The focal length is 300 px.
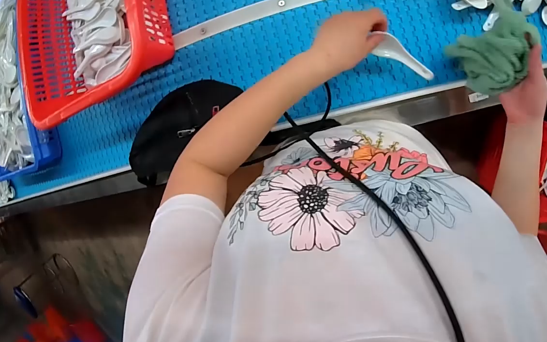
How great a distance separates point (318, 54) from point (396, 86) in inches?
7.36

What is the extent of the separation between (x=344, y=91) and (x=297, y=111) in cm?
8.7

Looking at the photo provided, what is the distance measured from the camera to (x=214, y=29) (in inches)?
19.46

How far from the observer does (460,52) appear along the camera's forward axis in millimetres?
340

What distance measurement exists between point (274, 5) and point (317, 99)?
0.183 meters

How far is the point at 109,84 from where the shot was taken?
0.386 m

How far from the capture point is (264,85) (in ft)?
1.152

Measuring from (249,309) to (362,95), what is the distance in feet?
1.316

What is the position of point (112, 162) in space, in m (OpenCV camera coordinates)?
(-0.390, -0.011, 0.645)

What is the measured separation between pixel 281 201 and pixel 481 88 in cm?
32.6

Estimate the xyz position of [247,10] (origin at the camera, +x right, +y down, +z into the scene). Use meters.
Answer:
(-0.054, -0.279, 0.470)

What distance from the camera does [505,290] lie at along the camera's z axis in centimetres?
16.0

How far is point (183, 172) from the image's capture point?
1.129 feet

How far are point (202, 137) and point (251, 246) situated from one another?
0.560 feet

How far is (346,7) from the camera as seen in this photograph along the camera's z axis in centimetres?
43.4

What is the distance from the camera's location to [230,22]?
0.484m

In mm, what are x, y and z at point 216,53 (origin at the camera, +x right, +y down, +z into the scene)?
(-109, -211, 510)

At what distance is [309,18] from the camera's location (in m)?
0.453
